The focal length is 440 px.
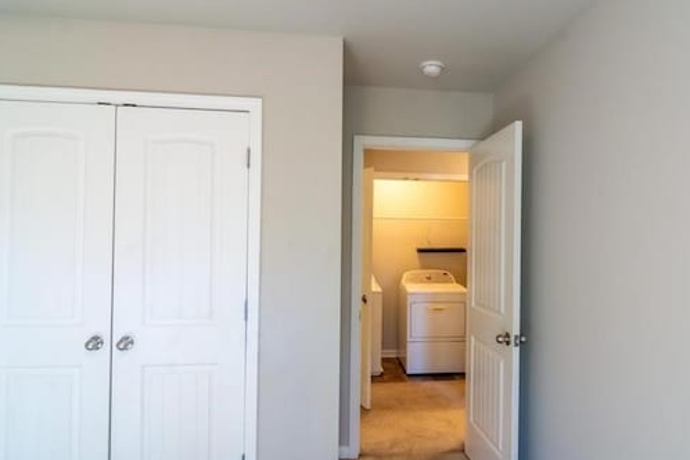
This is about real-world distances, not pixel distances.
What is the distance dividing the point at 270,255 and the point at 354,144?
106cm

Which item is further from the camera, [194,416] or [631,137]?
[194,416]

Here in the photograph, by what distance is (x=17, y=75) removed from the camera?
6.92 ft

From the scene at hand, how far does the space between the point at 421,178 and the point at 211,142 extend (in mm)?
2309

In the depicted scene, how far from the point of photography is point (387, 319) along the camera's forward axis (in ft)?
17.0

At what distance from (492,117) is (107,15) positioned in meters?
2.20

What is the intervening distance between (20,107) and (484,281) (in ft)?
8.03

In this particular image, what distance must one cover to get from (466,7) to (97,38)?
166 cm

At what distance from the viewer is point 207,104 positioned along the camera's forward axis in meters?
2.14

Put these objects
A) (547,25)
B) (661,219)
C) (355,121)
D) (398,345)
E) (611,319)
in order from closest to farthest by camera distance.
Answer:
(661,219)
(611,319)
(547,25)
(355,121)
(398,345)

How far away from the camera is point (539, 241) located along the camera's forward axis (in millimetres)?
2182

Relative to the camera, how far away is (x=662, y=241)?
4.37ft

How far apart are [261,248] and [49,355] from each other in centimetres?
105

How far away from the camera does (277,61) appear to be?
2164 millimetres

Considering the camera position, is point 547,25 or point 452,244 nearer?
point 547,25

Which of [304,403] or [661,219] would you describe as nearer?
[661,219]

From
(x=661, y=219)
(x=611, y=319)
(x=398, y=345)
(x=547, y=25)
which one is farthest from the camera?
(x=398, y=345)

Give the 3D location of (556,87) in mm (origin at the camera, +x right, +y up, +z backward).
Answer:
(1022, 685, -2042)

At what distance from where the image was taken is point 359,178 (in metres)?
2.84

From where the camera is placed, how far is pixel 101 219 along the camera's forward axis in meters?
2.11

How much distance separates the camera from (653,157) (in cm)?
139

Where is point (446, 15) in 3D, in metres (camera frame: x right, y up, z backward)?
(0.45, 0.94, -1.90)

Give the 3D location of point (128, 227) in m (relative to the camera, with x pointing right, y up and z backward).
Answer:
(-0.99, 0.01, -2.12)
